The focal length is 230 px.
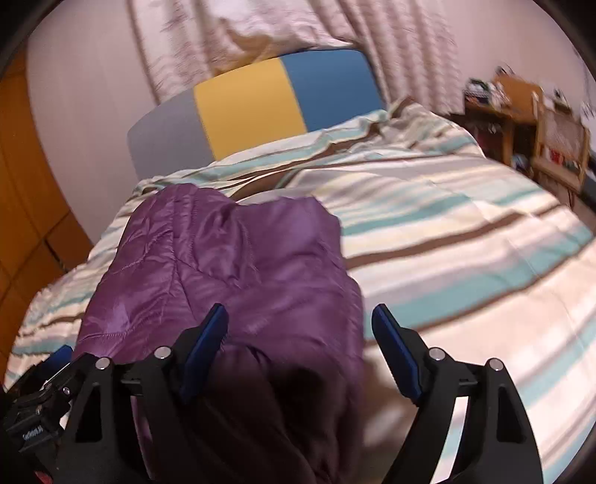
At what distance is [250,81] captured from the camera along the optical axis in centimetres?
71.8

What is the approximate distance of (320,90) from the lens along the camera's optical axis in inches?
30.00

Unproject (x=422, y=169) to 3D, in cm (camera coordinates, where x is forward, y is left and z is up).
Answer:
(30.7, -19.7, 12.6)

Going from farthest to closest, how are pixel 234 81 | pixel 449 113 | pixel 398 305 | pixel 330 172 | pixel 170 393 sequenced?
pixel 449 113, pixel 234 81, pixel 330 172, pixel 398 305, pixel 170 393

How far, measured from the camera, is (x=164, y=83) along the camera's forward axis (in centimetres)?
74.8

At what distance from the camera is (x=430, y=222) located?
0.736 ft

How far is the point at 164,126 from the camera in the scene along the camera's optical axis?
2.408ft

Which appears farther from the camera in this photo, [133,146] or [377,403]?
[133,146]

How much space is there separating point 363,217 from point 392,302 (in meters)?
0.122

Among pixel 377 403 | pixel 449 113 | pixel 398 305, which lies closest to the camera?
pixel 377 403

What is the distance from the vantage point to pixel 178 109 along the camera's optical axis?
0.718 m

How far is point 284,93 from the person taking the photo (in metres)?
0.750

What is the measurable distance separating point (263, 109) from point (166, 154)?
1.432ft

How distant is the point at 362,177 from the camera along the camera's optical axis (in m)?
0.292

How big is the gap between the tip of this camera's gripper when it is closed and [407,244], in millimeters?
143

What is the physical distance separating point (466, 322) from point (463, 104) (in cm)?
147.0

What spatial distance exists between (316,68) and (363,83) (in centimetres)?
21.2

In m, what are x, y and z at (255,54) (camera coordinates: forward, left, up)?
(0.730, 0.187, 0.863)

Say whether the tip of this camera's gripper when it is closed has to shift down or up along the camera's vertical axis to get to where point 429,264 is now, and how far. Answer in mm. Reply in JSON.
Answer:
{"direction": "up", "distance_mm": 23}

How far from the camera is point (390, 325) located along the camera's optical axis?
0.088 meters

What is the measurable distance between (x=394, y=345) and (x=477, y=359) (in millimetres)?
98

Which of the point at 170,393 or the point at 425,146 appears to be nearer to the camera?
the point at 170,393

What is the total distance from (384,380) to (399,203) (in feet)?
0.677

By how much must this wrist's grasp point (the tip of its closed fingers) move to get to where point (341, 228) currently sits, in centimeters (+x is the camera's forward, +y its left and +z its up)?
(12.7, -4.9, 6.0)

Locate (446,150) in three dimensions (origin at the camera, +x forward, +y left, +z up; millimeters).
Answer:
(514, -429, 286)

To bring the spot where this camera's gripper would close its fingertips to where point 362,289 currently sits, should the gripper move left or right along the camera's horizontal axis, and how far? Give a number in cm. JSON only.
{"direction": "right", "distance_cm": 5.4}
